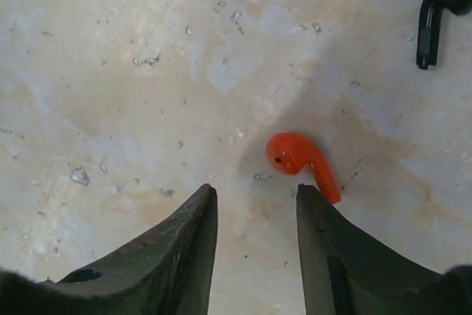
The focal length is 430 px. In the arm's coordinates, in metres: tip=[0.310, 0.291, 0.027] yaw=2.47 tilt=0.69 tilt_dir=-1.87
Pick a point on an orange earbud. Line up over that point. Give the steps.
Orange earbud: pixel (290, 151)
Where the gripper would land: (269, 181)
Error right in the image ≈ 0.009 m
Error up in the image ≈ 0.015 m
Image right, in the arm's axes = (cos(yaw), sin(yaw)) = (cos(2.47), sin(2.47)) = (-0.783, 0.622)
Image up, in the arm's axes = (-sin(yaw), cos(yaw)) = (-0.622, -0.783)
Move = error right × image right + error up × image up = 0.009 × (-0.783, 0.622) + 0.015 × (-0.622, -0.783) = (-0.016, -0.006) m
New position = tip + move = (0.310, 0.291) + (-0.016, -0.006) = (0.294, 0.285) m
Distance to move = √((-0.016)² + (-0.006)²) = 0.017 m
Lined up before the move (within 0.02 m)? 0.017 < 0.02, so yes
